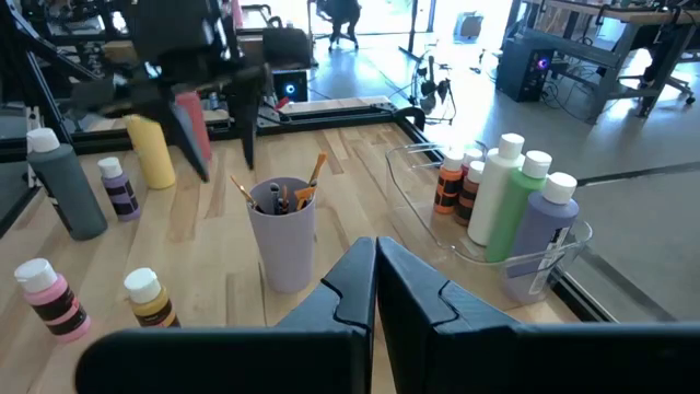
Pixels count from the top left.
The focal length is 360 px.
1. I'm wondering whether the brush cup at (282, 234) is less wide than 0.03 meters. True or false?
false
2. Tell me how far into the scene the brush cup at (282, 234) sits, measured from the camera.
0.379 meters
